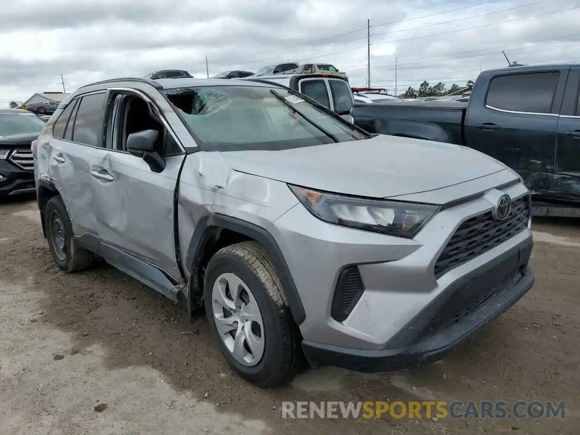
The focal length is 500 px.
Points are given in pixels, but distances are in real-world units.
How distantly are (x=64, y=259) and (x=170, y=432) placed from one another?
2823mm

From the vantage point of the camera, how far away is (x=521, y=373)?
2.85 m

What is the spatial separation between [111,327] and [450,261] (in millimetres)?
2489

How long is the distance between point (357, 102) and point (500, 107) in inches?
83.9

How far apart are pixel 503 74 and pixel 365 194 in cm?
453

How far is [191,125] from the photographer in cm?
312

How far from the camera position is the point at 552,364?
9.59 feet

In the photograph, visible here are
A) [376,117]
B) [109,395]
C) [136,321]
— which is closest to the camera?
[109,395]

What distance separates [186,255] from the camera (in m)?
2.96

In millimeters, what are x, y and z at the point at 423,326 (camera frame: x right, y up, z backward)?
(599, -491, -2260)

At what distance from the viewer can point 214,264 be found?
2.75 metres

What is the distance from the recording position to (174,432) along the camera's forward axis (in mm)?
2486

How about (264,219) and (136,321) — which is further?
(136,321)

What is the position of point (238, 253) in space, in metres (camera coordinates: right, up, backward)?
(-0.27, -0.19, -2.60)

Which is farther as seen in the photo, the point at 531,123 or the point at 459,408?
the point at 531,123

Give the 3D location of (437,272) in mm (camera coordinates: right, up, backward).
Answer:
(666, -247, -2279)

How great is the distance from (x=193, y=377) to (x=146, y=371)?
1.03 ft

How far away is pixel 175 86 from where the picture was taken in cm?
348

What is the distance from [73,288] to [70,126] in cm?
143

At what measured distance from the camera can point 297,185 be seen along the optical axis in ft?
7.84

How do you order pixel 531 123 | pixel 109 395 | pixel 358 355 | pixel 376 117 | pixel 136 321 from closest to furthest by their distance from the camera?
1. pixel 358 355
2. pixel 109 395
3. pixel 136 321
4. pixel 531 123
5. pixel 376 117

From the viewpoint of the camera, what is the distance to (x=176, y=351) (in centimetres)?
327

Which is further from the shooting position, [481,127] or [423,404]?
[481,127]
